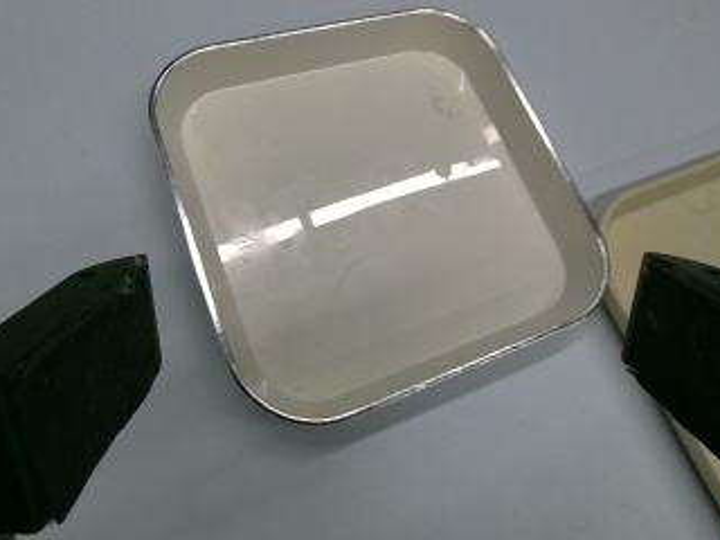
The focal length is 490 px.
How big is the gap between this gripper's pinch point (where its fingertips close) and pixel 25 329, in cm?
7.3

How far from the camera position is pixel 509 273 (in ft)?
0.657

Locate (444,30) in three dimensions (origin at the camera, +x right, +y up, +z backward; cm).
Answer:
(4.0, 11.3, -22.9)

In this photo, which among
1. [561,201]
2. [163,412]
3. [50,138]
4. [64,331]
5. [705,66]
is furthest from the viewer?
[705,66]

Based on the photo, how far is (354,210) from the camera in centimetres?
19.6

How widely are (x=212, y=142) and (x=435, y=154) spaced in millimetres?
93

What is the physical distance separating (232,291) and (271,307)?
0.015 metres

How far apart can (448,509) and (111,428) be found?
0.130 metres

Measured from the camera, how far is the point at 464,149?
0.215m

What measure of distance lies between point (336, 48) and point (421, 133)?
0.052 m

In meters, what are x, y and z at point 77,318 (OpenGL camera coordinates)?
(-0.037, -0.006, -0.064)

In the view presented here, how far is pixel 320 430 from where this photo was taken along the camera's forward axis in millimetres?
167

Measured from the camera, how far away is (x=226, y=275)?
178 millimetres

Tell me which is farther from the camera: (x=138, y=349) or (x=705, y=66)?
(x=705, y=66)

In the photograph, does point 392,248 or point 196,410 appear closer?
point 196,410

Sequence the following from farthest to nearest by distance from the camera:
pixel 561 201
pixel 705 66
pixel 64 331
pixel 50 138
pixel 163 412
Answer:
pixel 705 66 → pixel 561 201 → pixel 50 138 → pixel 163 412 → pixel 64 331

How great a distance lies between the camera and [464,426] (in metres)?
0.177

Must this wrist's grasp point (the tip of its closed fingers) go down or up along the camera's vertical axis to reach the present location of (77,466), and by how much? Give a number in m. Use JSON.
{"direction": "down", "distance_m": 0.024}

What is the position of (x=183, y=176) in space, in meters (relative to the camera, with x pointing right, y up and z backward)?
(-0.067, 0.035, -0.185)

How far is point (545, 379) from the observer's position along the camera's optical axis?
0.189 metres

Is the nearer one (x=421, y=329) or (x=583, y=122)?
(x=421, y=329)

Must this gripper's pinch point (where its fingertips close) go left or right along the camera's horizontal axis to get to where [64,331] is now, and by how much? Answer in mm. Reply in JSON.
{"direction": "left", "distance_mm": 47}

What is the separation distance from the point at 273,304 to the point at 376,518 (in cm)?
8.1

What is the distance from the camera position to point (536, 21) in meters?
0.249

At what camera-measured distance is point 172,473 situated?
0.155 metres

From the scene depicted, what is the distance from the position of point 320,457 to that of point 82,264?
0.350ft

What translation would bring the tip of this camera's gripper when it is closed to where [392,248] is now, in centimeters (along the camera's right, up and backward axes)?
(0.3, 1.0, -8.2)
